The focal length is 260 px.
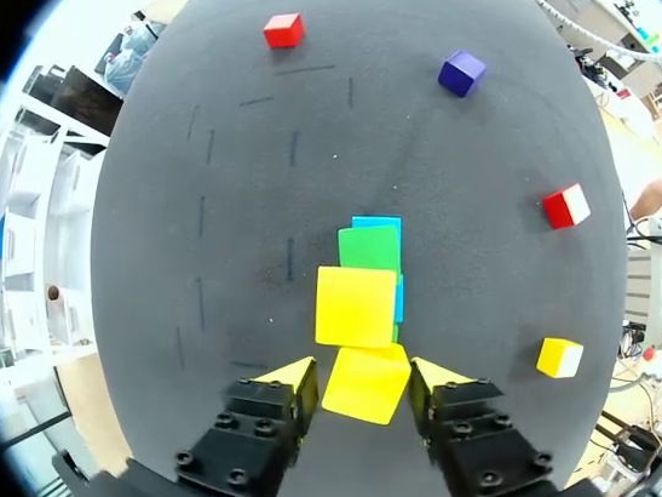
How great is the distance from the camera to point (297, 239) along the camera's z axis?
19.1 centimetres

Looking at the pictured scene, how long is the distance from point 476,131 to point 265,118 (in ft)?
0.61

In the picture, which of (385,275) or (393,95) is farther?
(393,95)

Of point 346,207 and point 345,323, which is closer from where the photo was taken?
point 345,323

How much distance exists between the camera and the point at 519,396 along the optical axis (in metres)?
0.15

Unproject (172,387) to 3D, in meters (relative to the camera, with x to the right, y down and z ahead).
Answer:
(-0.171, 0.137, 0.198)

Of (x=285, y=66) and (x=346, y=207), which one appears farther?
(x=285, y=66)

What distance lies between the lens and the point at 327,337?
95 mm

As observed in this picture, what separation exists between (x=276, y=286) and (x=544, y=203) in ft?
0.79

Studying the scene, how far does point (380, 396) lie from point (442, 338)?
104 millimetres

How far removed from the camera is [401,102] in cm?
18.9

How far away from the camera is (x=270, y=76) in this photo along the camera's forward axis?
0.683ft

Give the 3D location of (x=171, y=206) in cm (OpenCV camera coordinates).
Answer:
(-15.6, -4.2, 21.0)

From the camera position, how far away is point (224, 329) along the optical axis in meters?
0.19

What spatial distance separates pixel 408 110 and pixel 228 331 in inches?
9.38

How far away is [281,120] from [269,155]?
3.5 cm

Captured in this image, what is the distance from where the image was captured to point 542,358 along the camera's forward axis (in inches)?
5.93

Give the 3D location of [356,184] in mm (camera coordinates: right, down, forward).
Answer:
(18, -48, 188)

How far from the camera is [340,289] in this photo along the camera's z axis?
3.75 inches

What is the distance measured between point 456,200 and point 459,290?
69mm

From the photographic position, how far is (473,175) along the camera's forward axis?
176mm
